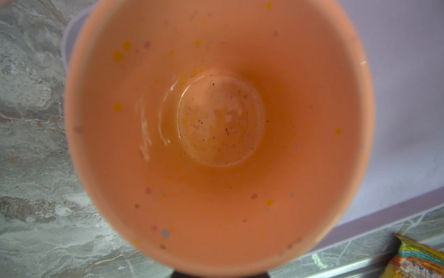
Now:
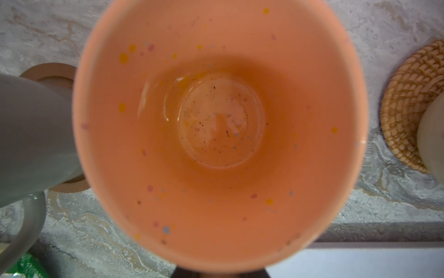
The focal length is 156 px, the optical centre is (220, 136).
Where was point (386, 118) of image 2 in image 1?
out of view
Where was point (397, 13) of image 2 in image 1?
out of view
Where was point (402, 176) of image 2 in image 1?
out of view
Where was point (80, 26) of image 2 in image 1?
out of view
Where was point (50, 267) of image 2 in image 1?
out of view
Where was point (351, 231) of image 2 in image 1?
out of view
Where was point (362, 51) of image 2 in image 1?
out of view
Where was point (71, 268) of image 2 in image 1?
out of view
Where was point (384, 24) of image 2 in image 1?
out of view
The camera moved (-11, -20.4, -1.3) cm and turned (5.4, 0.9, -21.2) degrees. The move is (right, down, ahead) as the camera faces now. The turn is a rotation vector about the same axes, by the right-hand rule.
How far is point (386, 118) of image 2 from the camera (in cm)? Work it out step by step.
Match in image 1: out of view, so can't triangulate
Depth by eye ≈ 13.4 cm
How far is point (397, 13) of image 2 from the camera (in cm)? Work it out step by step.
Match in image 1: out of view, so can't triangulate
Depth by eye ≈ 13.0 cm
